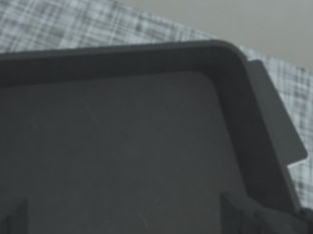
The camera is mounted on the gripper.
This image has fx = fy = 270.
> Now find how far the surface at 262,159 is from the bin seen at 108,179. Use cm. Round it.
16
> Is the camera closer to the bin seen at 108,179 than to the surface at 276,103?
yes
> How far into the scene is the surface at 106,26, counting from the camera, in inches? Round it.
13
